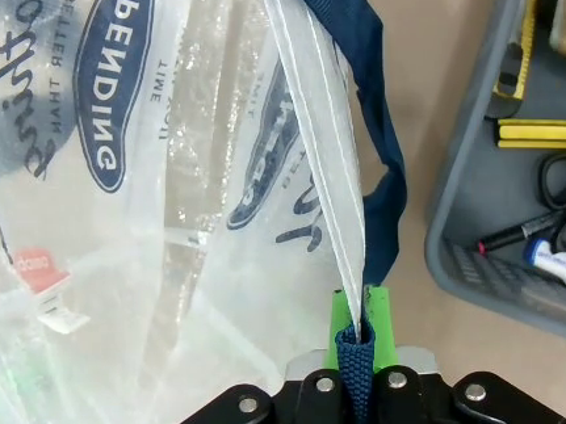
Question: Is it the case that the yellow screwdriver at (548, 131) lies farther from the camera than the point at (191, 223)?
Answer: No

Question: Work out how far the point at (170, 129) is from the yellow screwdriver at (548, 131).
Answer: 268 millimetres

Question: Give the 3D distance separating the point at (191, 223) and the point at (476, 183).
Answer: 209 millimetres

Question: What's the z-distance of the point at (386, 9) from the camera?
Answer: 320 millimetres

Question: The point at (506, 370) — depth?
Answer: 329 millimetres

